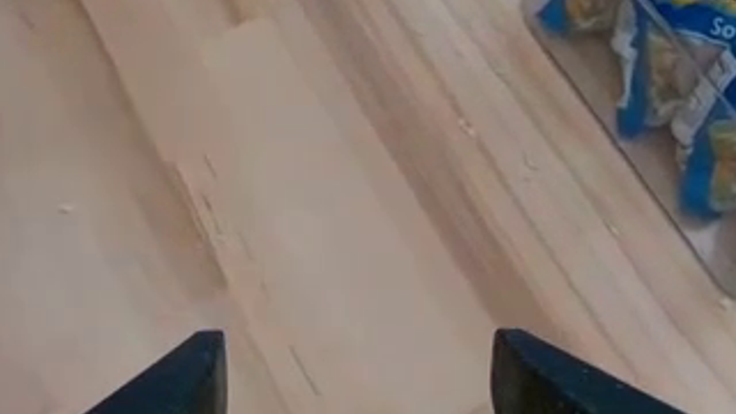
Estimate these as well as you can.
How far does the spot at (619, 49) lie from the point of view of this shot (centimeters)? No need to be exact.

44 cm.

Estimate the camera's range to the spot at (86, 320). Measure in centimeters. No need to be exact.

Close to 33 cm.

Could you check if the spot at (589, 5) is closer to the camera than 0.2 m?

no

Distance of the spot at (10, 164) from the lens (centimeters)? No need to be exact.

It's about 36 cm away.

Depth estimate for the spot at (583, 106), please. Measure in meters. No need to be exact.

The camera is 0.45 m from the spot at (583, 106).

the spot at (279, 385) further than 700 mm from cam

no

